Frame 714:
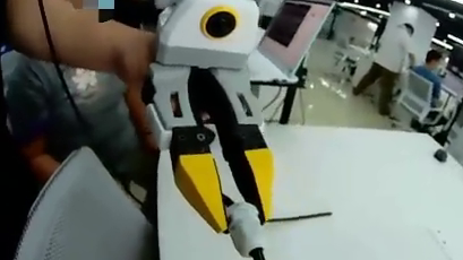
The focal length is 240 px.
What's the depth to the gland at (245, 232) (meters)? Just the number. 0.132
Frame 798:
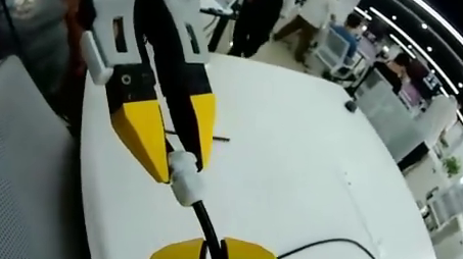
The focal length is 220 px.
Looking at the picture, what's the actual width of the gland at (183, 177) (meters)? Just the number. 0.018
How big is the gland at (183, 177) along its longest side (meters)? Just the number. 0.033
